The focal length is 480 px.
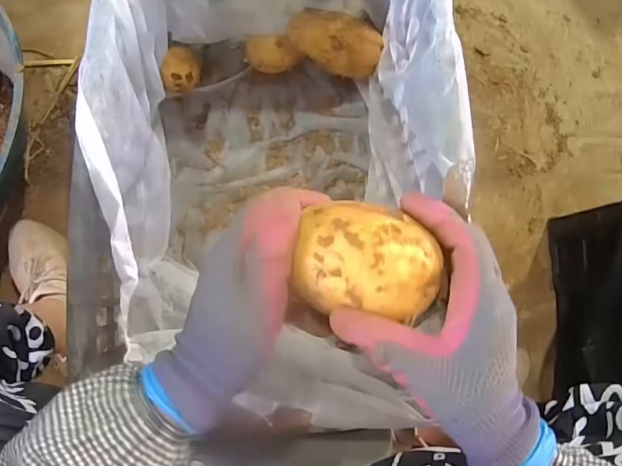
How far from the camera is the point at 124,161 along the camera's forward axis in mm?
439

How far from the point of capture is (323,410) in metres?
0.372

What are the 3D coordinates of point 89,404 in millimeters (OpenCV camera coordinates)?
(-125, 93, 238)

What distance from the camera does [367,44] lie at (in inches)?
24.39

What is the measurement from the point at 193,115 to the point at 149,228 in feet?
0.663

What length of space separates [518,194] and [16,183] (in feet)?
2.596

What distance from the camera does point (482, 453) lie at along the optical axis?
0.251 meters

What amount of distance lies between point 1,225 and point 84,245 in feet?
1.274

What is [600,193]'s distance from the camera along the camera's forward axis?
0.755 metres

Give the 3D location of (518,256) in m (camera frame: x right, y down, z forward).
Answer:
(0.328, 0.028, 0.716)

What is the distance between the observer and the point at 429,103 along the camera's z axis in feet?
1.401

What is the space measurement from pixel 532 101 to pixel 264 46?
1.561 feet

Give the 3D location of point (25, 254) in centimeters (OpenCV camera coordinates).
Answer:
(-38.8, 1.7, 57.7)

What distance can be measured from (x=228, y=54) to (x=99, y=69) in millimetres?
336

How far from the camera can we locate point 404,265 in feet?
0.815

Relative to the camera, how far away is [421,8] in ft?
1.456

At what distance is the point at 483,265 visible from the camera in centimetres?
25.1
